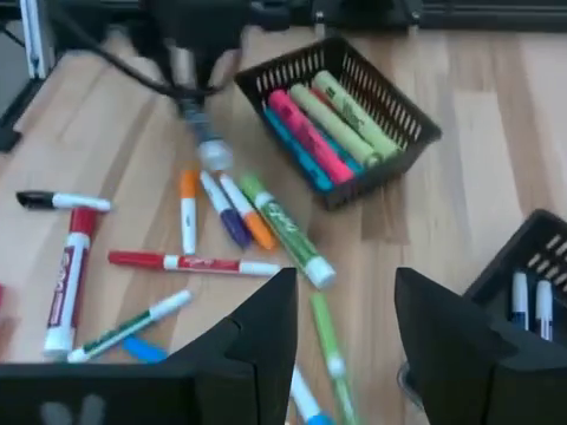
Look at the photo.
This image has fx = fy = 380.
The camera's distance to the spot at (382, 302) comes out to 0.277 m.
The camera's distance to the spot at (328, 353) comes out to 0.253 m.
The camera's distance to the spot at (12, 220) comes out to 0.349 m.
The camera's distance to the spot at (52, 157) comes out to 0.386 m.
